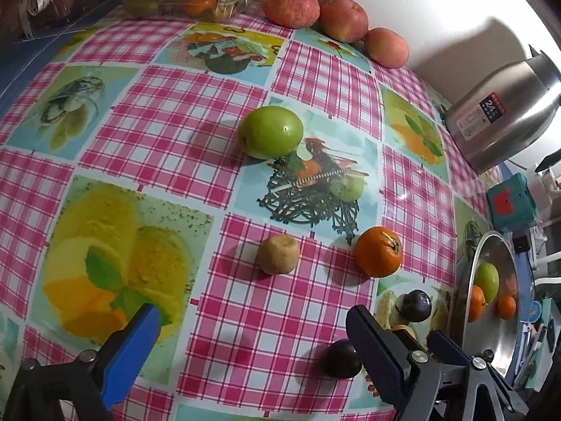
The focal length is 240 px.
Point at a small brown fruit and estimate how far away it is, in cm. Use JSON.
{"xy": [278, 254], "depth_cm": 13.6}
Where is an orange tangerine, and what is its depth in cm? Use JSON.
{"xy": [378, 252], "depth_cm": 14.3}
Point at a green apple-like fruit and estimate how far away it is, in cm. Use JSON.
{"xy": [272, 132], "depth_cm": 14.3}
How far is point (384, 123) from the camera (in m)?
0.214
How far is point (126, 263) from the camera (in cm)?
13.7
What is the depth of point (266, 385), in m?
0.135
